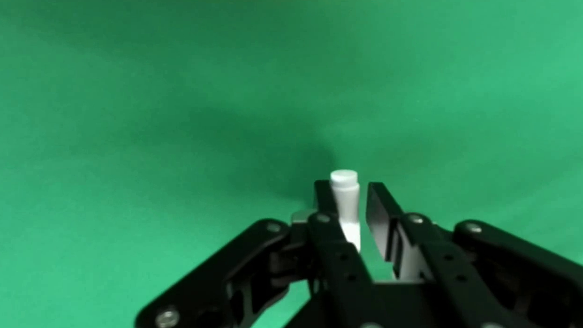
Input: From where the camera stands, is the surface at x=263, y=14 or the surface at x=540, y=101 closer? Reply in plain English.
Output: Comparing how far the surface at x=263, y=14 and the surface at x=540, y=101 are from the camera, the nearer is the surface at x=263, y=14.
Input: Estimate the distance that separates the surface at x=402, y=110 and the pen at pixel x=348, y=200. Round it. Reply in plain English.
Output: From the surface at x=402, y=110 to the pen at pixel x=348, y=200 it is 0.08 metres.
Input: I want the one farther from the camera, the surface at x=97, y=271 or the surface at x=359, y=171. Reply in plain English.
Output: Between the surface at x=97, y=271 and the surface at x=359, y=171, the one lying at greater depth is the surface at x=359, y=171.
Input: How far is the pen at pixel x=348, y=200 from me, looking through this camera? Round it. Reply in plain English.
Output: Judging by eye, the pen at pixel x=348, y=200 is 0.16 metres from the camera.
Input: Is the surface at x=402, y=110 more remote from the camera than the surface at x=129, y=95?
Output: Yes.
